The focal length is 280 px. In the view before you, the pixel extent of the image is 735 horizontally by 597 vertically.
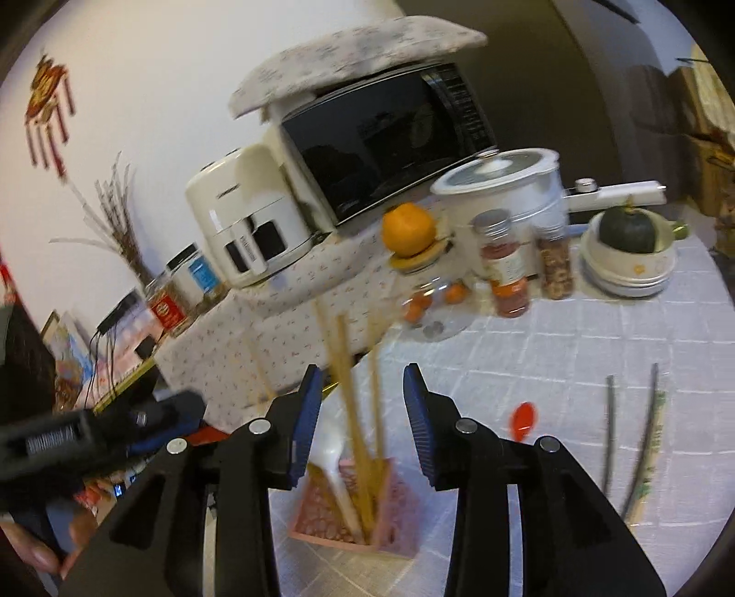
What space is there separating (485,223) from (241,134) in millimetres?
745

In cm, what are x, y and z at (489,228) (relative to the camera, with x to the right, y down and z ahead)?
(15.6, -9.3, 31.4)

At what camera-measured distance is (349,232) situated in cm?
59.7

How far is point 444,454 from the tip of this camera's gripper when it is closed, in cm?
6.3

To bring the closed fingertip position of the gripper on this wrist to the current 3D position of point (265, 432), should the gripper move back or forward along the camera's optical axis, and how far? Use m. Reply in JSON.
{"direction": "back", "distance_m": 0.055}

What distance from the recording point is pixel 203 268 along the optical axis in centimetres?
58.2

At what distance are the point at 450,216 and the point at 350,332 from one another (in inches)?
13.73

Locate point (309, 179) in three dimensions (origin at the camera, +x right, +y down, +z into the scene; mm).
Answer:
(-100, -238, 498)

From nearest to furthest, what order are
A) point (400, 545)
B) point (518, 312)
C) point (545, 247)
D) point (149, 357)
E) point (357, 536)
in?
point (400, 545) → point (357, 536) → point (545, 247) → point (518, 312) → point (149, 357)

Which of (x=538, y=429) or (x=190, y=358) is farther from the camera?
(x=190, y=358)

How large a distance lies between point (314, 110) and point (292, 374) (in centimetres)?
57.8

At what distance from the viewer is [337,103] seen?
446mm

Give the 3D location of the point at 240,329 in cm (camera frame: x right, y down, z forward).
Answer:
(-28.0, 5.8, 60.5)

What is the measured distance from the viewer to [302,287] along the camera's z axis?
1.978 ft

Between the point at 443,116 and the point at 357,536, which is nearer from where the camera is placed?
the point at 357,536

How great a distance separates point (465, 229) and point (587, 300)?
0.22 m

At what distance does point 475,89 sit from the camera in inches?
24.41

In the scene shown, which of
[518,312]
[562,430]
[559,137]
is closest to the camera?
[562,430]

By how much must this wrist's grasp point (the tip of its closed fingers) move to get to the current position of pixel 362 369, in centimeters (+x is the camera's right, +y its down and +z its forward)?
(-0.1, 6.7, 31.1)

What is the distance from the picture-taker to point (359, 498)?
0.19 metres

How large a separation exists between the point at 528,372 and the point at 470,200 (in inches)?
9.71

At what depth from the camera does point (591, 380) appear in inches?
8.89

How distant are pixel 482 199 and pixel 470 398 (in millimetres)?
266

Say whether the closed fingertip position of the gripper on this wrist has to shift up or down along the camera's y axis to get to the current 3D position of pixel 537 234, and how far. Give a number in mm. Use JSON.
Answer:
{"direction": "up", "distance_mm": 130}

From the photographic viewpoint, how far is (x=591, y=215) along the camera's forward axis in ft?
1.13

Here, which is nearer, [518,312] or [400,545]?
[400,545]

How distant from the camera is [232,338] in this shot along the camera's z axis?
23.81 inches
